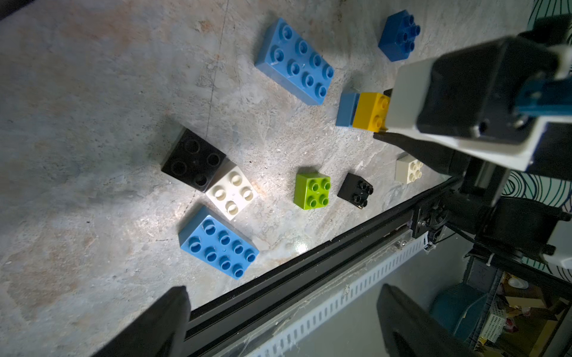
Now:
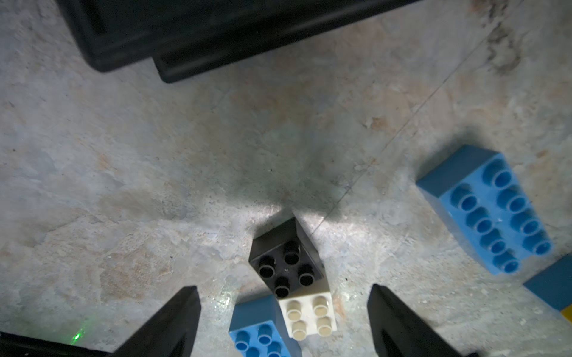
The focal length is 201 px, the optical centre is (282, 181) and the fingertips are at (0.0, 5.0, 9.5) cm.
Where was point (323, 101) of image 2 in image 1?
[153, 16]
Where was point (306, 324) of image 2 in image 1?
[235, 202]
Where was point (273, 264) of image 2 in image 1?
[180, 159]
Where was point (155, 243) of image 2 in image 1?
[61, 217]
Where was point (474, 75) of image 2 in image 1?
out of view
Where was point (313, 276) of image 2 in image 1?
[216, 154]
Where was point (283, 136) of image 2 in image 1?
[136, 56]
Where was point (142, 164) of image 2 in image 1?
out of view
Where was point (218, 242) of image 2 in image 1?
[129, 182]
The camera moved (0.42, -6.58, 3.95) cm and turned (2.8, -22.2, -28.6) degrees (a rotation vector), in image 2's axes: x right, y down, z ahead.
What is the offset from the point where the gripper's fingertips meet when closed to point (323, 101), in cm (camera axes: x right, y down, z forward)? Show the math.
In image 1: (153, 16)
Lens distortion: small, but non-square pixels can throw off triangulation
Estimated depth ≈ 10.1 cm
Right of the camera ≈ 2.0 cm
Down from the camera ≈ -3.8 cm
From the fingertips = (right, down, depth) - fingertips = (2.0, -3.8, 10.1) - (0.0, 5.0, 9.5) = (2.0, -8.8, 0.6) cm
Would closing now pinch that exact spot? no
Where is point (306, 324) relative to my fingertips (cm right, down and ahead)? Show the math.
In image 1: (235, 202)
Lens distortion: small
With the camera's turn undone = (235, 202) rotated by (-2.8, 22.2, 28.6) degrees = (304, 205)
Shift in y = 205 - 324 = -119 px
Pixels from centre = 205 - 181 = 24 px
Depth = (focal length × move down - pixels from centre × move ahead) / shift = (201 × (-6.58) - 24 × 3.95) / (-119) = (-1322.58 - 94.8) / (-119) = -1417.38 / (-119) = 11.9 cm
Right of the camera ≈ 1.4 cm
Down from the camera ≈ 8.0 cm
From the fingertips = (right, down, depth) - fingertips = (1.4, 8.0, 11.9) - (0.0, 5.0, 9.5) = (1.4, 3.0, 2.4) cm
Would closing now pinch that exact spot? no
